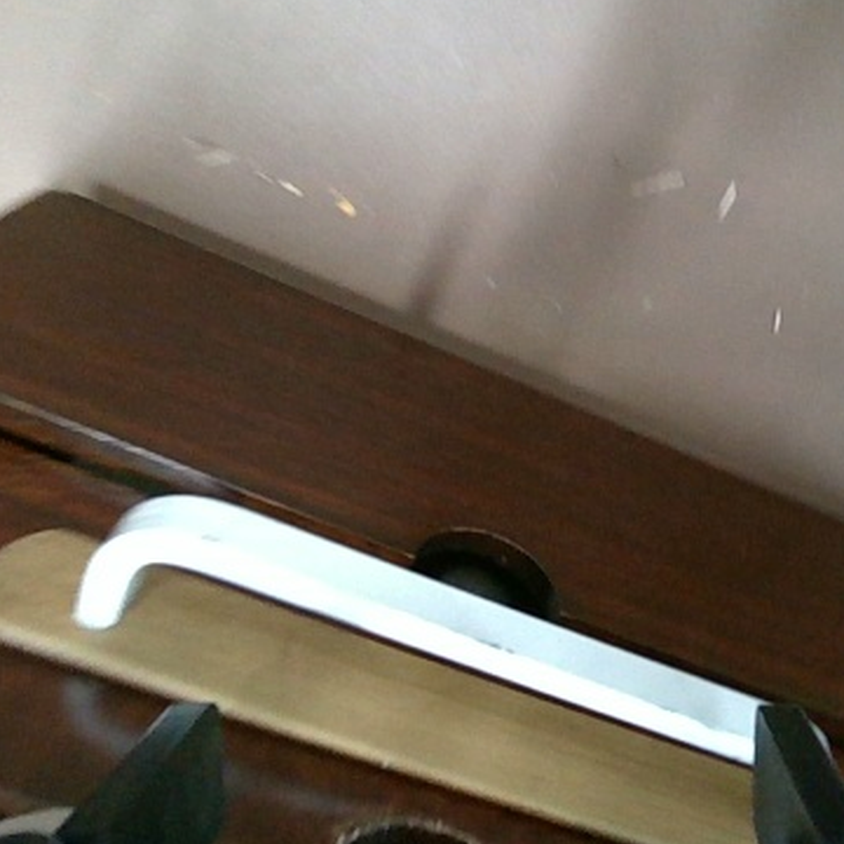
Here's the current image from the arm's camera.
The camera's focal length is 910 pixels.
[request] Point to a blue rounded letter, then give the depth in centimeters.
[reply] can't see any blue rounded letter
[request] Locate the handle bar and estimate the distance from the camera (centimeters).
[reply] (423,599), 18.0 cm
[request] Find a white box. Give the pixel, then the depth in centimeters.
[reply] not in frame
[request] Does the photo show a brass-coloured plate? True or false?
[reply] true
